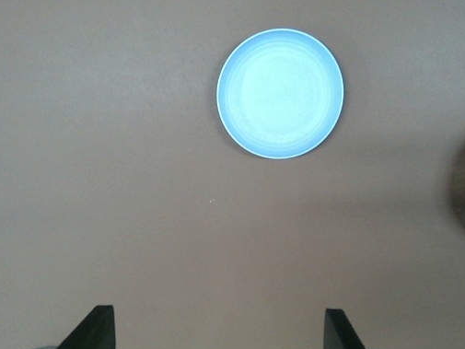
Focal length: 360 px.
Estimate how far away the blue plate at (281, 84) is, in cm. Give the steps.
Actual size ≈ 19.9 cm
Edge pixels: (280, 29), (280, 158)
Size in pixels = 158 - 29 = 129 px
Distance = focal length * actual size / size in pixels = 360 * 19.9 / 129 = 55.5 cm
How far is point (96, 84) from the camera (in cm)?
59.8
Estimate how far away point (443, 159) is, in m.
0.593
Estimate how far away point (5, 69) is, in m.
0.601
